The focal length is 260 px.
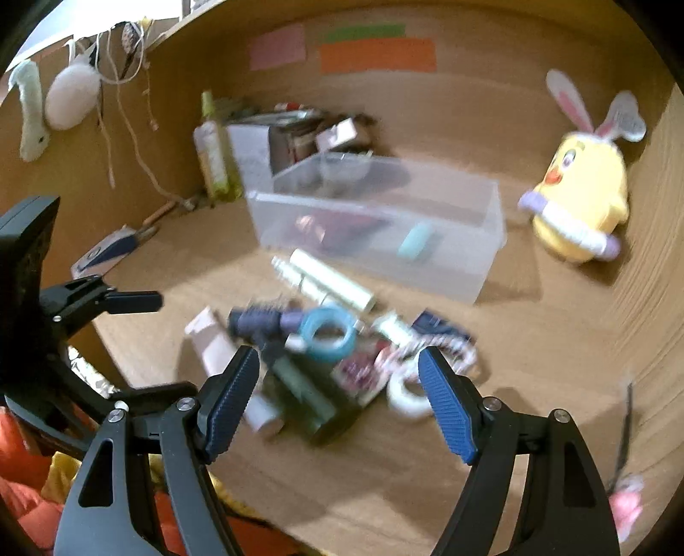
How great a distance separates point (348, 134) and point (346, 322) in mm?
327

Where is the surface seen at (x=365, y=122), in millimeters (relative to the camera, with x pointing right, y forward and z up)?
(50, 404, 287)

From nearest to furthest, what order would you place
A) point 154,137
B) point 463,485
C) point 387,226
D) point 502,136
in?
point 463,485, point 387,226, point 502,136, point 154,137

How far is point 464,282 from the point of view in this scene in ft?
0.716

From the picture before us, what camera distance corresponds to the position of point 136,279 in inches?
11.83

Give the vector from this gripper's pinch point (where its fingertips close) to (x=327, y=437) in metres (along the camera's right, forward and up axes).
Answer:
(-0.007, 0.011, -0.056)

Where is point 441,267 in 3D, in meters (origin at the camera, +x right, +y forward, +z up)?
(0.092, 0.220, 0.015)

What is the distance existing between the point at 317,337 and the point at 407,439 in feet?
0.320

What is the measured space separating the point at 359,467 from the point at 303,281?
173 mm

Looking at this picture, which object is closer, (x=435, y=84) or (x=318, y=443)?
(x=318, y=443)

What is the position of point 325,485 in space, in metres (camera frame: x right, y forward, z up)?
(-0.007, 0.127, -0.123)

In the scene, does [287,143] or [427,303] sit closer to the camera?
[427,303]

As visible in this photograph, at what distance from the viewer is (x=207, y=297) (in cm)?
26.2

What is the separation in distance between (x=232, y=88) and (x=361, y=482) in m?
0.723

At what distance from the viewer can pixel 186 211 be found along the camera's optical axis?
44.7 cm

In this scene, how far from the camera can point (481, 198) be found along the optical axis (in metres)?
0.295

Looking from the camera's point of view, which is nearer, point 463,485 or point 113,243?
point 463,485

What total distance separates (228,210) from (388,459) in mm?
434

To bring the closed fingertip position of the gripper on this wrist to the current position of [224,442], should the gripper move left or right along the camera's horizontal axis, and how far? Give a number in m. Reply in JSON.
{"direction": "left", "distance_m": 0.037}

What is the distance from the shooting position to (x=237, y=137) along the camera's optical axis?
1.241 ft

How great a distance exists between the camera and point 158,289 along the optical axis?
10.98 inches

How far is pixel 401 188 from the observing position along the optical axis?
0.345 m

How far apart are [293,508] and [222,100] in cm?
68.8

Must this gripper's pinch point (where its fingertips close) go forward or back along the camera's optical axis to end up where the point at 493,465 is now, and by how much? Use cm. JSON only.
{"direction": "back", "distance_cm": 8.3}

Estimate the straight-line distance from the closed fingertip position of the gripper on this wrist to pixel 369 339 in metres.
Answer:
0.083

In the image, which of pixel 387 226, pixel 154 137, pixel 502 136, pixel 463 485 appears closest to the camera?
pixel 463 485

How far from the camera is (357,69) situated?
1.137ft
